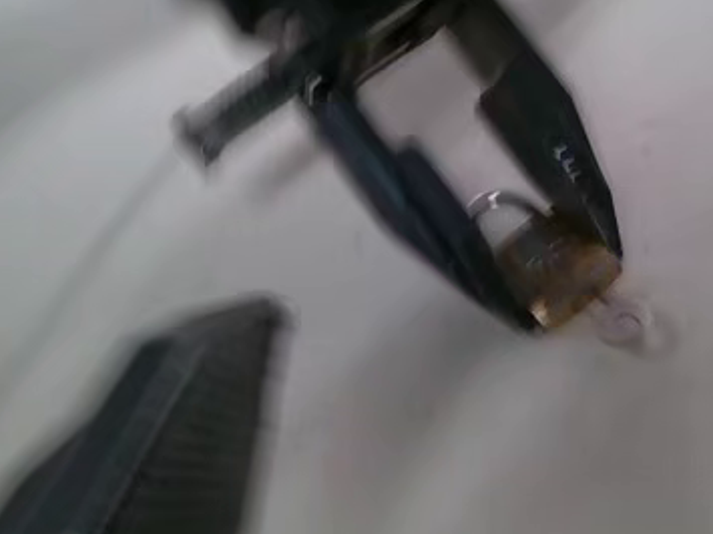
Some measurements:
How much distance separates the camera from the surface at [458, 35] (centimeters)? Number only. 18.2
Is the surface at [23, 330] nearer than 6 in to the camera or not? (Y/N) N
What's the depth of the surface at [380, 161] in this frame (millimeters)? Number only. 165
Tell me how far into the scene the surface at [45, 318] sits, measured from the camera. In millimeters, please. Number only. 234
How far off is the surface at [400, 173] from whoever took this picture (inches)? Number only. 6.5
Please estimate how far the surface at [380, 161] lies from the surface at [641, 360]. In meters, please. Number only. 0.069
